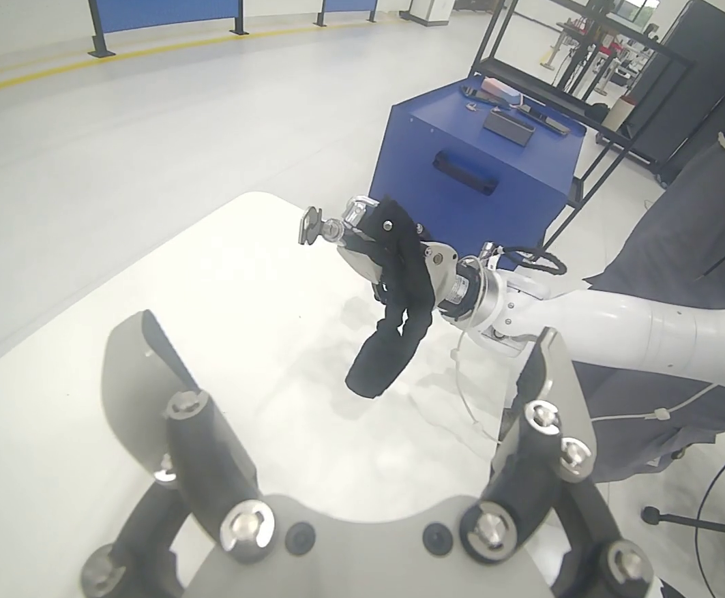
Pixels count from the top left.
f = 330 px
the spot at pixel (x=219, y=393) camera depth: 15.9 inches.
depth to the spot at pixel (x=89, y=30): 88.8 inches.
Euclidean distance the spot at pixel (x=250, y=362) to the spot at pixel (x=217, y=513): 15.6 inches.
more remote of the spot at pixel (x=217, y=513) and the spot at pixel (x=331, y=101): The spot at pixel (x=331, y=101).
